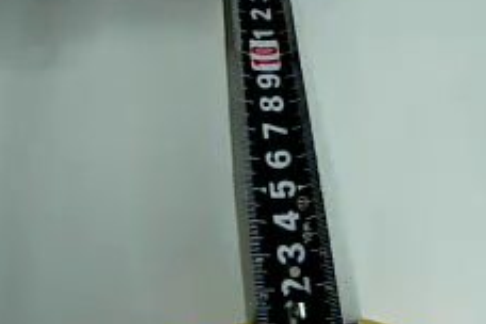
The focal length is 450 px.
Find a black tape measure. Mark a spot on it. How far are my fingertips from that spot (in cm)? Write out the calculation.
Where the fingertips would meet: pixel (318, 306), depth ~ 12.5 cm
Black tape measure: pixel (297, 314), depth ~ 10.6 cm
Forward = object depth - fingertip depth = 10.6 - 12.5 = -1.9 cm
Right of the fingertips ~ -0.6 cm
Down from the fingertips ~ -0.7 cm
Total distance = sqrt(forward**2 + right**2 + down**2) = sqrt((-1.9)**2 + (-0.6)**2 + (-0.7)**2) = 2.1 cm
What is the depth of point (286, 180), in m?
0.127
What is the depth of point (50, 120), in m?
0.160
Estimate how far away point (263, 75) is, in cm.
15.0
